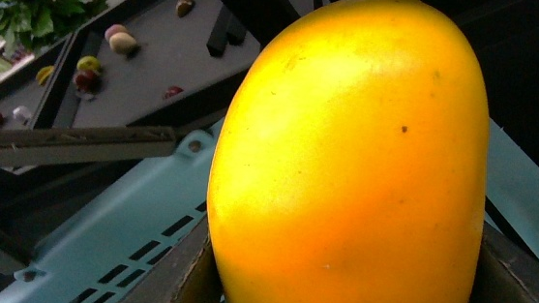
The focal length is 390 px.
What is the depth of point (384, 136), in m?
0.064
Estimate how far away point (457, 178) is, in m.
0.067
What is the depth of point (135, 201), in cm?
23.3
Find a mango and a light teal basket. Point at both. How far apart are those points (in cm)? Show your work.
Mango: at (352, 179), depth ≈ 6.4 cm
Light teal basket: at (97, 231), depth ≈ 23.9 cm
Gap in the image plane ≈ 15.0 cm
Depth gap = 23.9 - 6.4 = 17.5 cm
Total distance = sqrt(gap in the image plane^2 + depth gap^2) = sqrt(15.0^2 + 17.5^2) = 23.0 cm
